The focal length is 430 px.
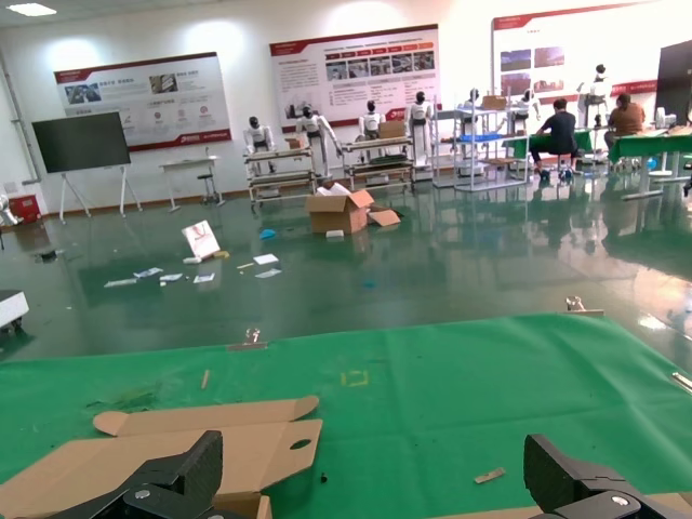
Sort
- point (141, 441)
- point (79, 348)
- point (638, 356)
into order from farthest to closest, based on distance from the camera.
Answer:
point (79, 348) > point (638, 356) > point (141, 441)

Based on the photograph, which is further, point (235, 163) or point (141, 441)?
point (235, 163)

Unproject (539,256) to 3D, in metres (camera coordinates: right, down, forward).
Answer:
(1.624, -0.046, 3.597)

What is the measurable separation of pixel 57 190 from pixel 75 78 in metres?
1.773

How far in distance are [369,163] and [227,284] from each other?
171.64 inches

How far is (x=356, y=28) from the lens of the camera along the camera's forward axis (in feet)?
20.854

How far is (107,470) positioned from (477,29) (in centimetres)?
732.8

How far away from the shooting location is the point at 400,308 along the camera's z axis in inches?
115.75

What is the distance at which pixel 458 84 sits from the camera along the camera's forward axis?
6.596 m

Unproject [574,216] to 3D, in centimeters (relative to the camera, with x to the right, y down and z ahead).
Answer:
(249.6, -50.1, 464.5)

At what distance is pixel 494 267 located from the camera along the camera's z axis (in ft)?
11.391

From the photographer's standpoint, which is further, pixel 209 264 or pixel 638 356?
pixel 209 264

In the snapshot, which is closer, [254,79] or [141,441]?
[141,441]

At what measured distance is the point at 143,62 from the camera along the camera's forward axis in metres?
6.144

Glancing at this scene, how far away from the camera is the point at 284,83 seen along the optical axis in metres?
6.553

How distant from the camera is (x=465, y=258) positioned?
12.293 feet

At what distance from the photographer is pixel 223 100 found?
21.173ft

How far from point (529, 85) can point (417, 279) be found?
4.445 meters

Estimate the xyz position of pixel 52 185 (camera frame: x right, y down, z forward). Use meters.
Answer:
(-4.676, -1.214, 6.623)

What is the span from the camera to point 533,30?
5.957 m

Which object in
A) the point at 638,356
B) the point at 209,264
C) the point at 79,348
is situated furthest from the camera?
the point at 209,264

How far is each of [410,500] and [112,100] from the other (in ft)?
23.895

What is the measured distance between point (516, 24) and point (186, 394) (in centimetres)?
693.4
